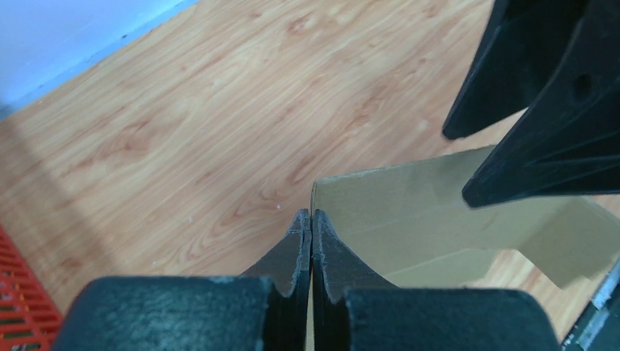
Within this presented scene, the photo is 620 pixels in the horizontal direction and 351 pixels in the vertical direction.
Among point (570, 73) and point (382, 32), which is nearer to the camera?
point (570, 73)

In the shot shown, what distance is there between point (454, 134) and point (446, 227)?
6.8 cm

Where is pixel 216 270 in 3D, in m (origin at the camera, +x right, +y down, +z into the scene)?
(-0.112, 0.114, 0.388)

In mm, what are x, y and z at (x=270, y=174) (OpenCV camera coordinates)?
(-52, -1, 433)

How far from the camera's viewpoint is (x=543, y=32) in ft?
0.481

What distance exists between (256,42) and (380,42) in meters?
0.197

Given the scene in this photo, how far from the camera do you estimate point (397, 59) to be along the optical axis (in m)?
0.507

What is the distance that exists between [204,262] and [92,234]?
0.145 metres

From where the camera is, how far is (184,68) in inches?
19.35

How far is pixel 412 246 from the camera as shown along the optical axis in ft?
0.739

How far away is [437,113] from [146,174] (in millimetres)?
414

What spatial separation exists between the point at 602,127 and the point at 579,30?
4.4cm

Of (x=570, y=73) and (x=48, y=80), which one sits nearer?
(x=570, y=73)

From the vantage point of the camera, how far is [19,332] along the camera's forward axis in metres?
0.286

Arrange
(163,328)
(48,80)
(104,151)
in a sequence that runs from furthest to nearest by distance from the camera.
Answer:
(48,80)
(104,151)
(163,328)

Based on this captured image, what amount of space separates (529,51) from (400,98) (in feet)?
1.093

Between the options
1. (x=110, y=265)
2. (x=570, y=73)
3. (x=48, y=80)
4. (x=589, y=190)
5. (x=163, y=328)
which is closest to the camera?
(x=163, y=328)

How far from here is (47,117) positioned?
1.501 feet

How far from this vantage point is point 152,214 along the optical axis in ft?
1.348

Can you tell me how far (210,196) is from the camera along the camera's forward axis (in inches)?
16.58

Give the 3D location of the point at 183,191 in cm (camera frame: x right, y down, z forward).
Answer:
(-16.4, 2.1, 42.3)

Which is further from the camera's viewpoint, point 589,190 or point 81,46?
point 81,46

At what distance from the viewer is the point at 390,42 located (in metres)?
0.519
